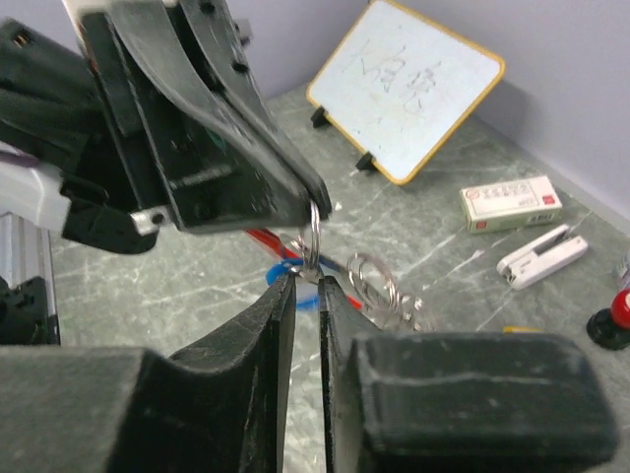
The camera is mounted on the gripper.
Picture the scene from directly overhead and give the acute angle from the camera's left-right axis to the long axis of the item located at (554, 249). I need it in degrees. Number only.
25
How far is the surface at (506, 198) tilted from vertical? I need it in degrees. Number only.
87
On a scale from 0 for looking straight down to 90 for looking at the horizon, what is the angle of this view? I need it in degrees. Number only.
37
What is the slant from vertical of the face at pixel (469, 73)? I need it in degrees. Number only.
56
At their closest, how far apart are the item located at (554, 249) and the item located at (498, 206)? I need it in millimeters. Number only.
21
